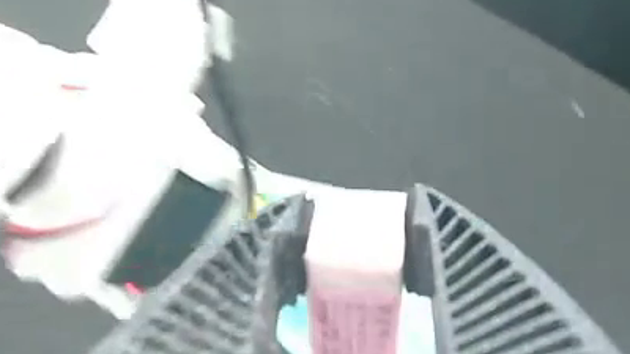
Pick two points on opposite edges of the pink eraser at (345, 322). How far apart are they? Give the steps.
Physical span ≈ 1.6 cm
Edges: (308, 321), (398, 325)
Apparent span = √((398 − 308)² + (325 − 321)²) = 90 px
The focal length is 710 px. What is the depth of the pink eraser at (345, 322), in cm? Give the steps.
Distance = focal length × physical span / apparent span = 710 × 1.6 / 90 = 12.6 cm
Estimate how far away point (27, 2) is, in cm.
51.5
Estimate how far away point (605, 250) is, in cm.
40.4
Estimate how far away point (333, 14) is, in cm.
54.8
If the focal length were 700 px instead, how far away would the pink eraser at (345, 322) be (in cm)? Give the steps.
Distance = focal length × physical span / apparent span = 700 × 1.6 / 90 = 12.4 cm
